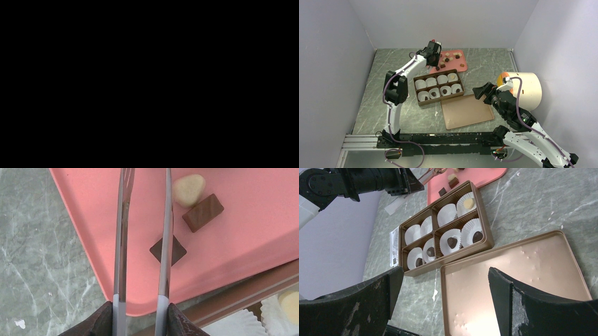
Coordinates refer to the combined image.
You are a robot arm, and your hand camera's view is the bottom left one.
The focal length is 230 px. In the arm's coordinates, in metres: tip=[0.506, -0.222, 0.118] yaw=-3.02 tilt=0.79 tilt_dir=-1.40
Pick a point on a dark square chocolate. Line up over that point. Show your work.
Dark square chocolate: at (180, 250)
Spot straight below the gripper: (150, 286)
Error right in the image ≈ 0.030 m
Error up in the image ≈ 0.038 m
Image right, in the arm's axes = (cos(yaw), sin(yaw)) = (cos(-3.02), sin(-3.02)) = (-0.993, -0.121)
Image up, in the arm's axes = (-sin(yaw), cos(yaw)) = (0.121, -0.993)
Move = error right × image right + error up × image up = 0.030 × (-0.993, -0.121) + 0.038 × (0.121, -0.993) = (-0.025, -0.041) m
Target = tip + move = (0.506, -0.222) + (-0.025, -0.041) = (0.481, -0.263) m
Length of the move = √((-0.025)² + (-0.041)²) = 0.048 m
Lined up before the move (within 0.02 m)? 0.048 ≥ 0.02, so no
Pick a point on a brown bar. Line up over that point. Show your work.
Brown bar: at (203, 212)
Spot straight below the gripper: (150, 286)
Error right in the image ≈ 0.051 m
Error up in the image ≈ 0.074 m
Image right, in the arm's axes = (cos(yaw), sin(yaw)) = (cos(-3.02), sin(-3.02)) = (-0.993, -0.121)
Image up, in the arm's axes = (-sin(yaw), cos(yaw)) = (0.121, -0.993)
Move = error right × image right + error up × image up = 0.051 × (-0.993, -0.121) + 0.074 × (0.121, -0.993) = (-0.042, -0.080) m
Target = tip + move = (0.506, -0.222) + (-0.042, -0.080) = (0.464, -0.302) m
Length of the move = √((-0.042)² + (-0.080)²) = 0.090 m
Lined up before the move (within 0.02 m)? 0.090 ≥ 0.02, so no
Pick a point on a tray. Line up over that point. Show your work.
Tray: at (270, 210)
Spot straight below the gripper: (150, 286)
Error right in the image ≈ 0.119 m
Error up in the image ≈ 0.079 m
Image right, in the arm's axes = (cos(yaw), sin(yaw)) = (cos(-3.02), sin(-3.02)) = (-0.993, -0.121)
Image up, in the arm's axes = (-sin(yaw), cos(yaw)) = (0.121, -0.993)
Move = error right × image right + error up × image up = 0.119 × (-0.993, -0.121) + 0.079 × (0.121, -0.993) = (-0.109, -0.093) m
Target = tip + move = (0.506, -0.222) + (-0.109, -0.093) = (0.397, -0.315) m
Length of the move = √((-0.109)² + (-0.093)²) = 0.143 m
Lined up before the move (within 0.02 m)? 0.143 ≥ 0.02, so no
